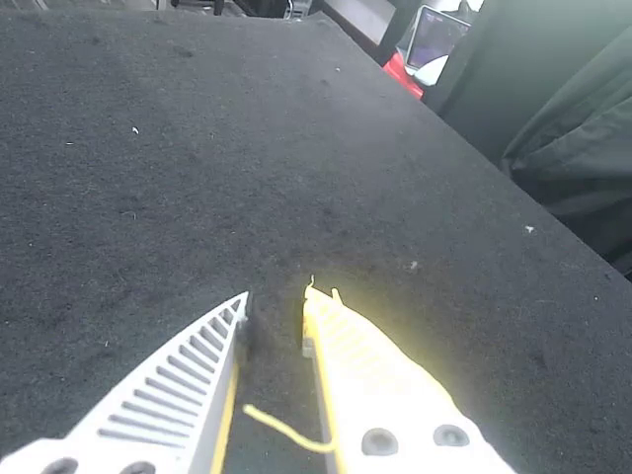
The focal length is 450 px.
Q: Q: distance between the spot at <237, 191> and the spot at <570, 154>, in cm? Leave out the unit.
A: 39.3
Q: How far away from the viewer does the spot at <592, 436> sit, in cm? Leave out the unit.
A: 26.6
Q: which is nearer, the spot at <496, 312> or the spot at <421, 113>
A: spot at <496, 312>
Q: what is distance of the spot at <237, 191> to the camera
(Unit: cm) Leave out the unit.
A: 30.0
